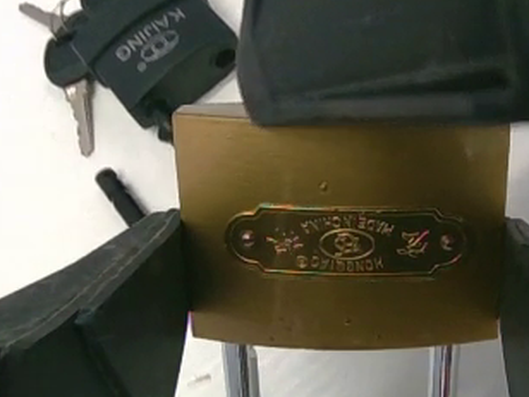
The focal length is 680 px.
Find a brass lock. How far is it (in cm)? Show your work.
Location: (337, 236)
Opposite edges: (184, 222), (501, 238)
Apparent span = √((501 − 184)² + (238 − 222)²) = 317 px
True span ≈ 6.4 cm
Distance from the camera = focal length × true span / apparent span = 680 × 6.4 / 317 = 13.7 cm
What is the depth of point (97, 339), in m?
0.093
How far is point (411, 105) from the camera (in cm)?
8.4
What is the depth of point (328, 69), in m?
0.102
